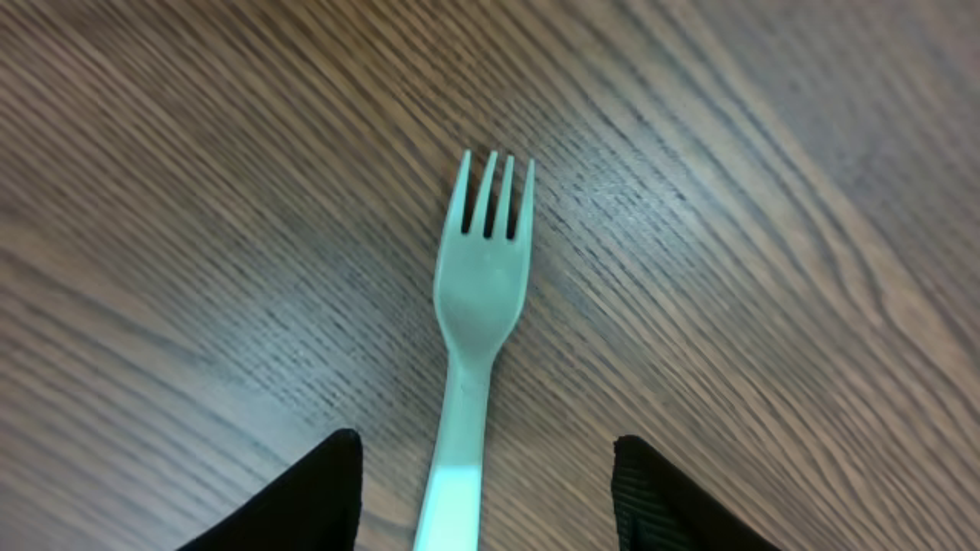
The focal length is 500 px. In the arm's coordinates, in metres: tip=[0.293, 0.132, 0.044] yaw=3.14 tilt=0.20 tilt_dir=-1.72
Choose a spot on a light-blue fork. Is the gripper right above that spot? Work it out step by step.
Light-blue fork: at (484, 262)
Going straight down, the gripper lands at: (482, 354)
Error right in the picture ≈ 0.000 m
Error up in the picture ≈ 0.026 m
Picture right, in the arm's axes = (cos(yaw), sin(yaw)) = (cos(3.14), sin(3.14)) = (-1.000, 0.002)
Picture up, in the arm's axes = (-sin(yaw), cos(yaw)) = (-0.002, -1.000)
Move = error right * picture right + error up * picture up = 0.000 * (-1.000, 0.002) + 0.026 * (-0.002, -1.000) = (0.000, -0.026) m
Target = tip + move = (0.293, 0.132) + (0.000, -0.026) = (0.293, 0.106) m
Length of the move = sqrt(0.000^2 + (-0.026)^2) = 0.026 m
Lined up (within 0.02 m)? 0.026 >= 0.02, so no
